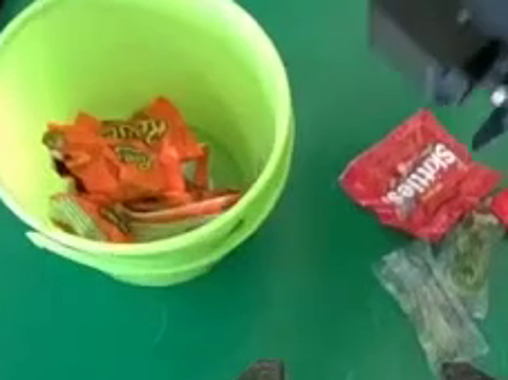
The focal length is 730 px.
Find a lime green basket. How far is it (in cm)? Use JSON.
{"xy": [130, 36], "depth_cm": 38.9}
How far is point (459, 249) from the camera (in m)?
0.446
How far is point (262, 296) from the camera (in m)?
0.434
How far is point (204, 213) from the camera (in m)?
0.417
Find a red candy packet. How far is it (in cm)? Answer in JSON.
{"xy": [415, 179], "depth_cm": 45.5}
